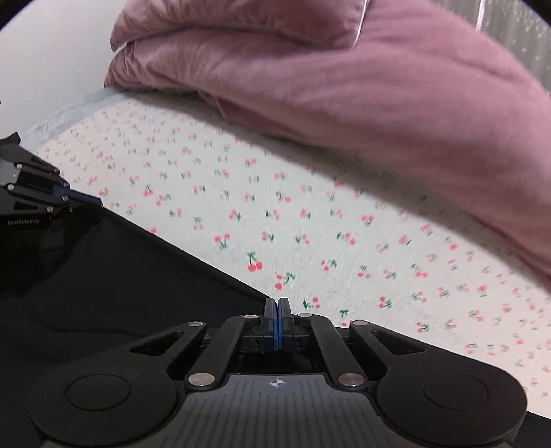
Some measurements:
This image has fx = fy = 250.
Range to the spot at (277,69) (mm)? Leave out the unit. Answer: 246
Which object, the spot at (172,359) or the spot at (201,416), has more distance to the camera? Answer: spot at (172,359)
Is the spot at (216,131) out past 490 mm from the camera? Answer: no
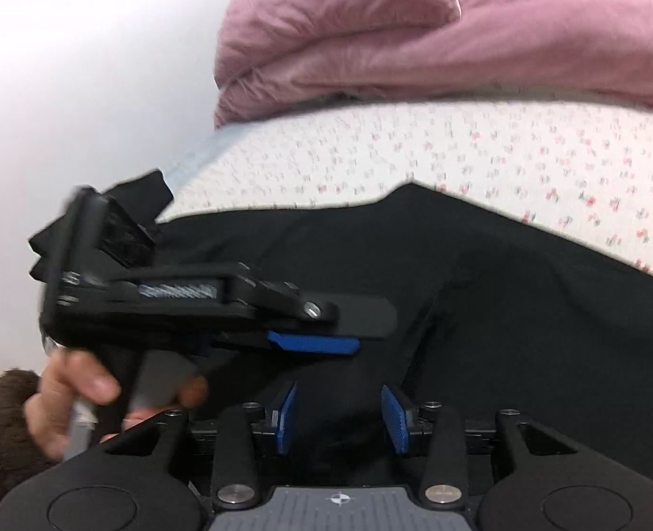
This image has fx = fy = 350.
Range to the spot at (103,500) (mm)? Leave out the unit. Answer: 43
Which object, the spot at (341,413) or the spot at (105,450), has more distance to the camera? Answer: spot at (341,413)
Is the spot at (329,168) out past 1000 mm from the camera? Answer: no
